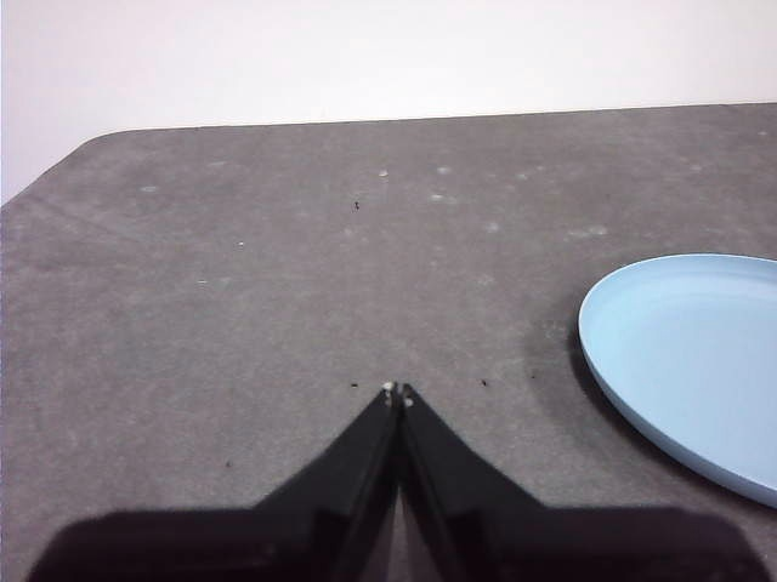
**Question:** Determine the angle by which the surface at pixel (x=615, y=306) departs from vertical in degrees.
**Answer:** ~46°

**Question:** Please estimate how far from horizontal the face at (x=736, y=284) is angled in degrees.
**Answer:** ~35°

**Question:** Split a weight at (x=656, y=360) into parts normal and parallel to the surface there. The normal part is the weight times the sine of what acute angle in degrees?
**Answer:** ~89°

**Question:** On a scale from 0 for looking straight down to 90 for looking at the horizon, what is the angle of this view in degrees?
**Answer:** ~57°

